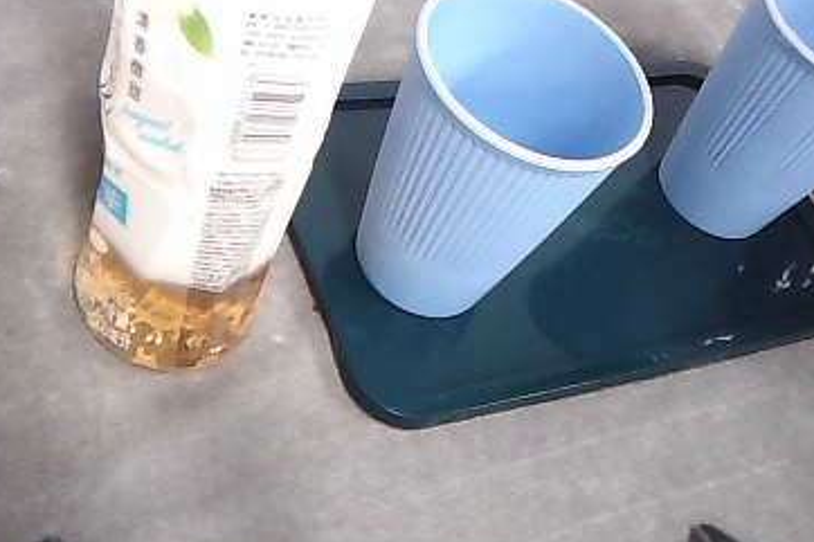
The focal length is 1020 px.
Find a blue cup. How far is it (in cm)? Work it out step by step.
Location: (525, 100)
Edge pixels: (355, 244), (594, 16)
Apparent span = sqrt((594 - 355)^2 + (244 - 16)^2) = 330 px
Physical span: about 11.8 cm
Distance from the camera = focal length * physical span / apparent span = 1020 * 11.8 / 330 = 36.5 cm
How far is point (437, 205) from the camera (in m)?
0.34
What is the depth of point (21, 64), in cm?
40.6
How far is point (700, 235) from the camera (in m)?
0.47
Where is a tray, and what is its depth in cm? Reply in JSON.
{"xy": [628, 293], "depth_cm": 43.6}
